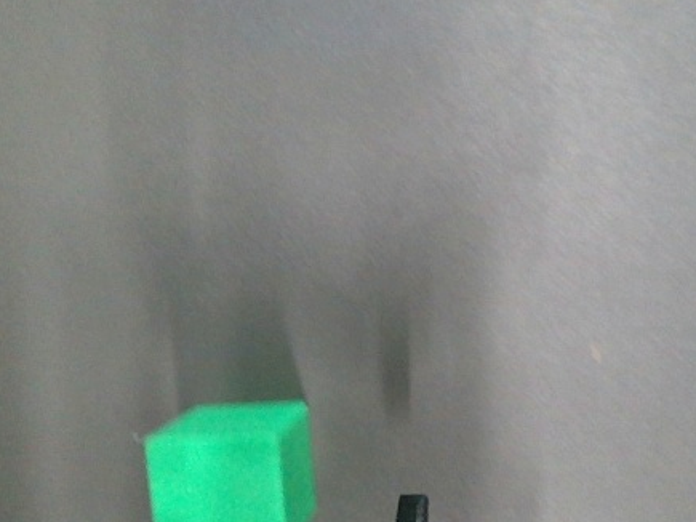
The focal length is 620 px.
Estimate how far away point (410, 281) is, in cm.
18.8
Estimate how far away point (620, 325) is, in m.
0.189
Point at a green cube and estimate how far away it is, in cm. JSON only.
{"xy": [232, 489], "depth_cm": 15.5}
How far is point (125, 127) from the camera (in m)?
0.183
